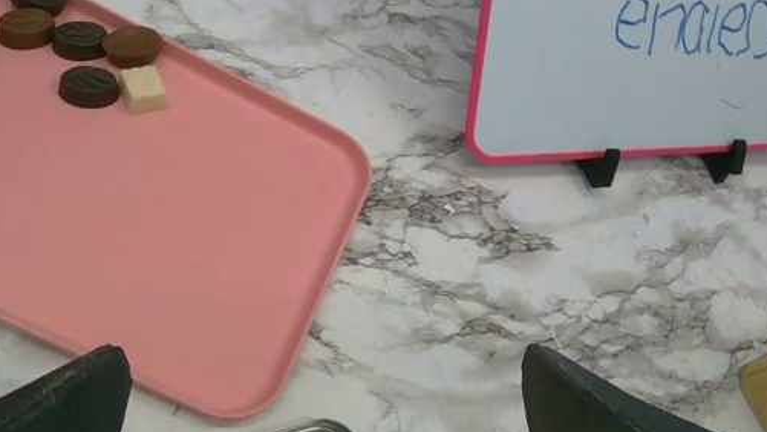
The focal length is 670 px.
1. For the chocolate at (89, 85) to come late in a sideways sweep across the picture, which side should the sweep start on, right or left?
right
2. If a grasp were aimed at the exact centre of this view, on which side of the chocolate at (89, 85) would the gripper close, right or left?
right
